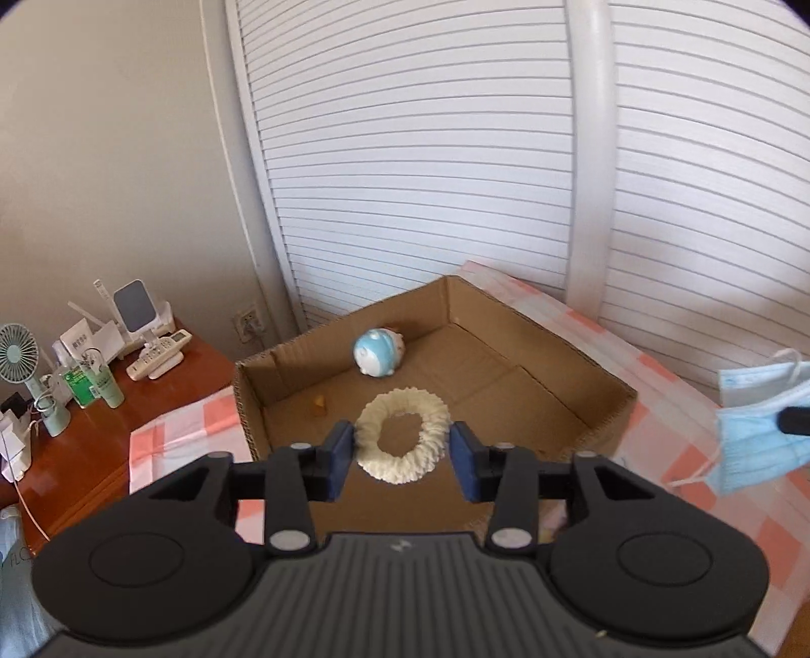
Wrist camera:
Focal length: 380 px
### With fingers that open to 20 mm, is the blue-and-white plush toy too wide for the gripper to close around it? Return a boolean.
True

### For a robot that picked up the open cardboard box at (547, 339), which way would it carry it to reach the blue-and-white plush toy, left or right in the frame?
Left

